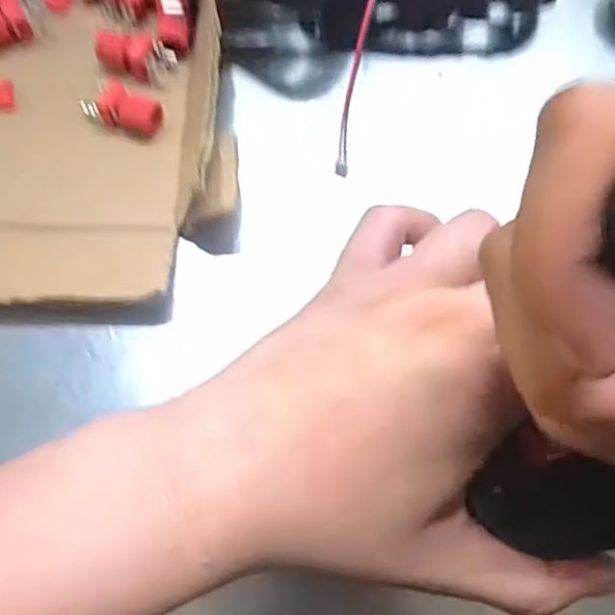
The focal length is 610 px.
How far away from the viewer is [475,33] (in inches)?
11.75

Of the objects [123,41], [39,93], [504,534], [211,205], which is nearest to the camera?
[504,534]

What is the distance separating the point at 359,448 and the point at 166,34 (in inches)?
7.87

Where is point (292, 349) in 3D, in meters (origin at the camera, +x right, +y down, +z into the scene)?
(-0.005, 0.013, 0.190)

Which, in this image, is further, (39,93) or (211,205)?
(39,93)

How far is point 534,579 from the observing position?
0.579ft

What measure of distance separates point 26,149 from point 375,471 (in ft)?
0.752

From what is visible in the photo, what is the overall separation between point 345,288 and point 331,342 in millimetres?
23

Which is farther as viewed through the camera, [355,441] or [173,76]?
[173,76]

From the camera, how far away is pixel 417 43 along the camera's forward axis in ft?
1.015

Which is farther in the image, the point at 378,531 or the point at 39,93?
the point at 39,93

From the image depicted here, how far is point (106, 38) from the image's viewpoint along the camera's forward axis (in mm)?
262

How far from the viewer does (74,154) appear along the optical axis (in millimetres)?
301

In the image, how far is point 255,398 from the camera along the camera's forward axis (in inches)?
7.11

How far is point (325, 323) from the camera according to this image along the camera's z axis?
195mm

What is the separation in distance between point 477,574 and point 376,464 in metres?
0.046

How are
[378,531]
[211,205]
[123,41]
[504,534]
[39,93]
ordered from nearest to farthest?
[378,531] < [504,534] < [211,205] < [123,41] < [39,93]

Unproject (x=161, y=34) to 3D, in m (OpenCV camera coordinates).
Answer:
(-0.063, -0.118, 0.266)

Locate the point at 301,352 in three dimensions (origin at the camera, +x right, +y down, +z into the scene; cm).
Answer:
(-0.2, 1.4, 18.8)

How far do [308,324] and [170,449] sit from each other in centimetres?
5.7

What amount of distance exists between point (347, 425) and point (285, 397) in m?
0.020

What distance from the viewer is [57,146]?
11.73 inches

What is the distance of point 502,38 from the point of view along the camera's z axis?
0.298 meters
